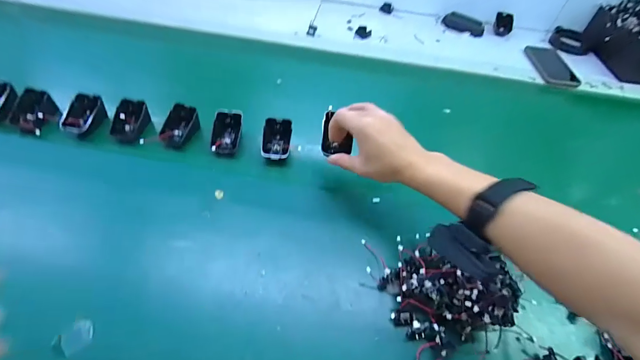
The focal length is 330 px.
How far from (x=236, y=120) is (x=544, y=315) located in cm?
49.4

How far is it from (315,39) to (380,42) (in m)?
0.163

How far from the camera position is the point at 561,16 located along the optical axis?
3.047ft

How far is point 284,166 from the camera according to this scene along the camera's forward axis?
523mm

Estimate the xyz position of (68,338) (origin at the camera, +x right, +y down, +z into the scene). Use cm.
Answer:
(-26.3, 16.5, 34.0)

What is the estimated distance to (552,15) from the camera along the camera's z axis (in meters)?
0.922

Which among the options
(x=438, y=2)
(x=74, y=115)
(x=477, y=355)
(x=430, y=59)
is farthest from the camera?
(x=438, y=2)

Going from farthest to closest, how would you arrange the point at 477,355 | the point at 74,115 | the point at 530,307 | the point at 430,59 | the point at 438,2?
the point at 438,2
the point at 430,59
the point at 74,115
the point at 530,307
the point at 477,355

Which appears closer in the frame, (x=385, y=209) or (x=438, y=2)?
(x=385, y=209)

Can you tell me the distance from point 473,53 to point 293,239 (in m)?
0.689

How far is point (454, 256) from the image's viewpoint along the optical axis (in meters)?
0.333

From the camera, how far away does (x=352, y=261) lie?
41.5 cm

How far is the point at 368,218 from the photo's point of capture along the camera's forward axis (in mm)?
459

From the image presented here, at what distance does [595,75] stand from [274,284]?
905 mm

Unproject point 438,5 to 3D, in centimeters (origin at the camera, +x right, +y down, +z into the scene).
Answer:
(36.9, -54.2, 101.1)

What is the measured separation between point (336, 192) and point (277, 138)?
13.2 centimetres

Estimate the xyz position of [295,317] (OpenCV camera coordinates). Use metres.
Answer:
(-0.027, 0.156, 0.372)

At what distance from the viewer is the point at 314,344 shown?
35.6cm

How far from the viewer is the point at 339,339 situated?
0.359 m

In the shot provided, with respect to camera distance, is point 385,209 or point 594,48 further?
point 594,48

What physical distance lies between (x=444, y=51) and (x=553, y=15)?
0.392 m

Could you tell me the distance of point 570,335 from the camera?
36.1cm
